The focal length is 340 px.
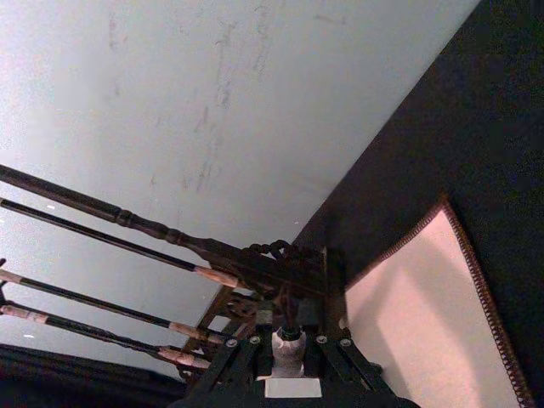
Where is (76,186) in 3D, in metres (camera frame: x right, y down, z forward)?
(-0.275, -0.025, 0.471)

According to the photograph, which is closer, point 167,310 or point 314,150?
point 314,150

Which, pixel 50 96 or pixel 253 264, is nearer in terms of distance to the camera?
pixel 253 264

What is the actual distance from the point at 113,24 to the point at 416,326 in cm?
36.0

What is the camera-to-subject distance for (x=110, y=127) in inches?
15.58

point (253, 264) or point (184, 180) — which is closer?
point (253, 264)

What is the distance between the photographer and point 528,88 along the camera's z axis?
0.645 feet

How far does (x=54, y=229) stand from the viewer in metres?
0.55

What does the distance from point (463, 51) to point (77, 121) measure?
1.322ft

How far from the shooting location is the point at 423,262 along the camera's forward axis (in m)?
0.22

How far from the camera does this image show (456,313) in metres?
0.18

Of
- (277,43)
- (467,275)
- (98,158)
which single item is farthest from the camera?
(98,158)

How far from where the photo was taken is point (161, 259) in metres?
0.27

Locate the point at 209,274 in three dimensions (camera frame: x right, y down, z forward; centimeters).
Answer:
(-5.1, 5.9, 27.9)

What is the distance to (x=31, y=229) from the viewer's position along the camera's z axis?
0.56 meters

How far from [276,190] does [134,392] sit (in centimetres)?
87.1

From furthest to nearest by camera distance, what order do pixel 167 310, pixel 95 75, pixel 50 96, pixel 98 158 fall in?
1. pixel 167 310
2. pixel 98 158
3. pixel 50 96
4. pixel 95 75

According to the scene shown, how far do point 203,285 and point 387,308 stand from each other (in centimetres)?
45.1

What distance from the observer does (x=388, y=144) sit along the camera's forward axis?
330mm

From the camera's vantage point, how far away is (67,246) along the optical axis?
1.915 feet

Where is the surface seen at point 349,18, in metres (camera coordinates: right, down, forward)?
(0.070, -0.163, 0.291)

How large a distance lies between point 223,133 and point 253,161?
51mm

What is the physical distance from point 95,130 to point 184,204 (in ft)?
0.48
